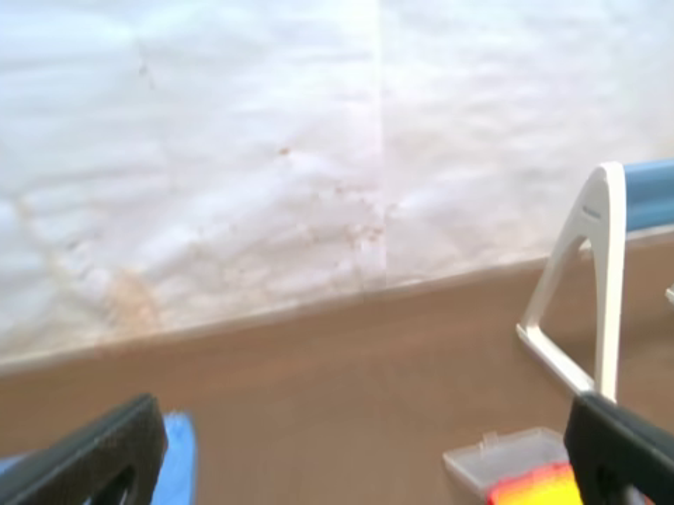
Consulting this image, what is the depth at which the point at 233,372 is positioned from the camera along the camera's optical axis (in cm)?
61.2

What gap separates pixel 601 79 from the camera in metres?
0.733

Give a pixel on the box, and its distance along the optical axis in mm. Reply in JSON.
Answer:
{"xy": [532, 479], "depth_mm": 387}

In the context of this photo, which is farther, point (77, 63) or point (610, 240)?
point (77, 63)

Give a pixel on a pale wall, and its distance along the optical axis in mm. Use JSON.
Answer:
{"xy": [267, 156], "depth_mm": 633}

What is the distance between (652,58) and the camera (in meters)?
0.745

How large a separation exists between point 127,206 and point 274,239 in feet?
0.662

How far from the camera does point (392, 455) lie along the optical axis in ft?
1.591

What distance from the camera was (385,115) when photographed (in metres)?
0.657

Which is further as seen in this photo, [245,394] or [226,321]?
[226,321]

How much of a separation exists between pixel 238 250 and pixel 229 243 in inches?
0.64

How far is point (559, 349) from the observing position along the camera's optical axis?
1.948ft

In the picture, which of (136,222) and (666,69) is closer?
(136,222)

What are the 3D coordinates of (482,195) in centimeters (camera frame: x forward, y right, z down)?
(75.4, 24.4, -9.5)

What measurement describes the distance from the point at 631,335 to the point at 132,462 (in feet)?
2.358

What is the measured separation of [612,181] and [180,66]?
0.510 metres

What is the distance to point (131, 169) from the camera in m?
0.594

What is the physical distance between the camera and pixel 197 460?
494 millimetres

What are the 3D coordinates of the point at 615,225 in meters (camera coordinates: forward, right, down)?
(0.456, 0.288, -0.028)
